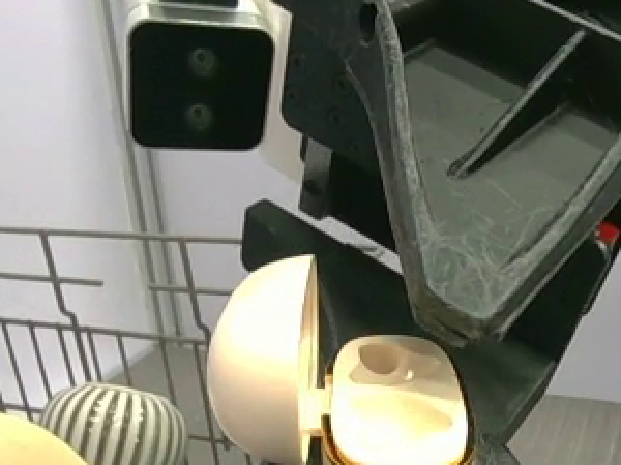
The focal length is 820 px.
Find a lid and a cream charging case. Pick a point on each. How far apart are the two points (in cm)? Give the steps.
Lid: pixel (265, 397), depth ≈ 11.1 cm
Cream charging case: pixel (386, 416), depth ≈ 11.9 cm
Difference in the image plane ≈ 1.6 cm
Depth difference = 11.9 − 11.1 = 0.8 cm
Straight-line distance = √(difference in the image plane² + depth difference²) = √(1.6² + 0.8²) = 1.8 cm
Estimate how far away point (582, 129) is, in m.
0.168
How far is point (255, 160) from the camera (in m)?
0.911
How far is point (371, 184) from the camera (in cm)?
24.5
